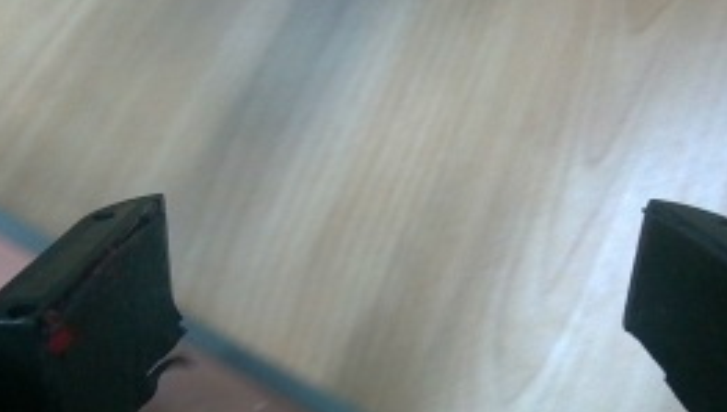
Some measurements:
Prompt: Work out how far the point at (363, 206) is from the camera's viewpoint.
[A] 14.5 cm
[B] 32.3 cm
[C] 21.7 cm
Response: [C]

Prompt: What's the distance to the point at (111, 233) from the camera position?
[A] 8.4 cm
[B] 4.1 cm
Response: [A]

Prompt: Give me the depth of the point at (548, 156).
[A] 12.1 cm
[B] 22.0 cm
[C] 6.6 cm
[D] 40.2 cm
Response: [B]

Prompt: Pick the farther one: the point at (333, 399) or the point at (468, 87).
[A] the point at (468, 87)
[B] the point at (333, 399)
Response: [A]

